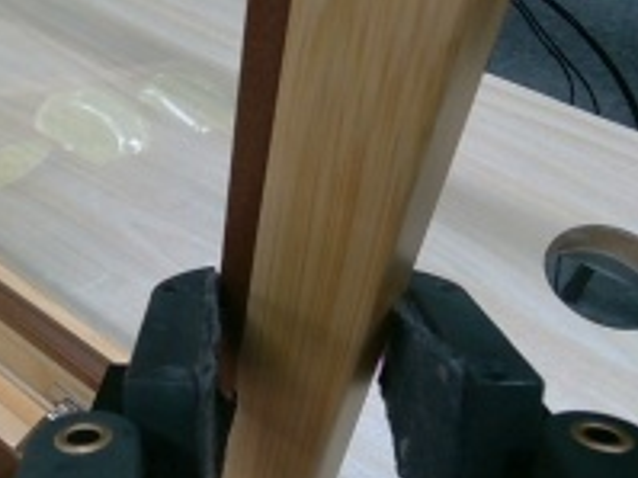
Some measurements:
1. Find which of the surface at (463, 473) and the surface at (302, 463) lies farther from the camera.
a) the surface at (302, 463)
b) the surface at (463, 473)
a) the surface at (302, 463)
2. Give the depth of the surface at (213, 213) relative to the camera.
a) 0.155 meters
b) 0.082 meters
c) 0.043 meters
d) 0.296 meters
d) 0.296 meters
3. What is the depth value of the surface at (613, 117)?
a) 3.637 meters
b) 1.289 meters
c) 0.768 meters
d) 2.166 meters
b) 1.289 meters
4. depth from camera for the surface at (533, 303)
a) 0.127 meters
b) 0.187 meters
c) 0.402 meters
d) 0.274 meters
d) 0.274 meters
5. What distance separates the surface at (261, 341) from the camera?
a) 0.094 meters
b) 0.037 meters
c) 0.059 meters
a) 0.094 meters
6. Find the distance between the surface at (543, 325) and the camera.
a) 0.525 meters
b) 1.029 meters
c) 0.137 meters
d) 0.268 meters
d) 0.268 meters
7. What is the distance between the surface at (533, 303) and the surface at (463, 473), measured point to point?
a) 0.100 meters
b) 0.210 meters
b) 0.210 meters
8. Estimate, in the real 3D scene, the distance from the surface at (302, 463) to the surface at (543, 325).
a) 0.185 meters
b) 0.288 meters
a) 0.185 meters
